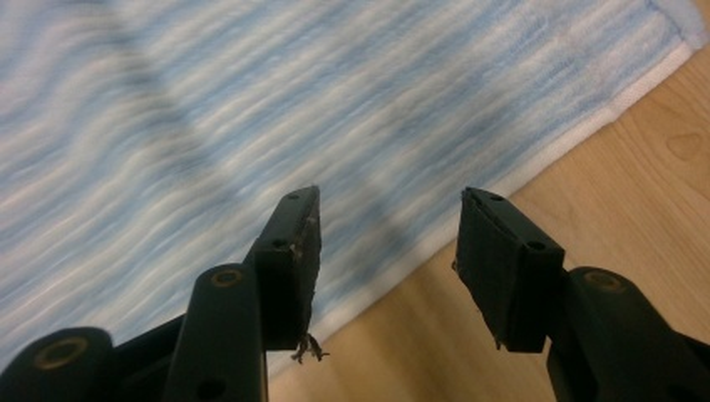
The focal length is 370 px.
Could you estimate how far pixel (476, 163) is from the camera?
15.0 centimeters
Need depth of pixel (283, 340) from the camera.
7.7 centimeters
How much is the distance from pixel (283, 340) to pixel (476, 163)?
10.8 centimeters
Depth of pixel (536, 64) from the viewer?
15.3 centimeters
